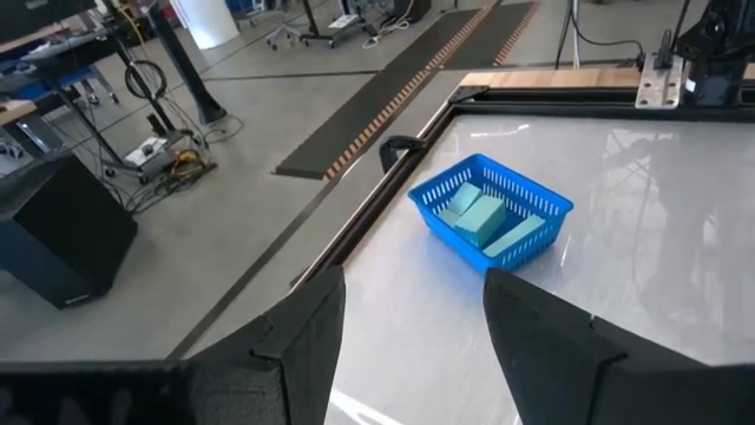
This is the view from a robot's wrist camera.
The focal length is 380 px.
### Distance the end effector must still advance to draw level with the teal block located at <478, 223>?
approx. 12.3 in

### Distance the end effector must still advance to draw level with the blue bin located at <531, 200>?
approx. 12.5 in

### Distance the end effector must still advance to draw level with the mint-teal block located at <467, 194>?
approx. 14.3 in

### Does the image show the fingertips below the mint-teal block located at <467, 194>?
yes

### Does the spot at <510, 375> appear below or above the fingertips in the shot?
below

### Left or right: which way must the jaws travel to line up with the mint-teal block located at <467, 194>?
right

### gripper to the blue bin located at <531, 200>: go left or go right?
right

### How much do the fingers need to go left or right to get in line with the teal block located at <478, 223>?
3.9 in right

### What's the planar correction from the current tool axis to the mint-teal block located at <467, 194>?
3.8 in right, 3.2 in down

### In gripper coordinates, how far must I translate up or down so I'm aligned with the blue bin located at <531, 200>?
3.0 in down

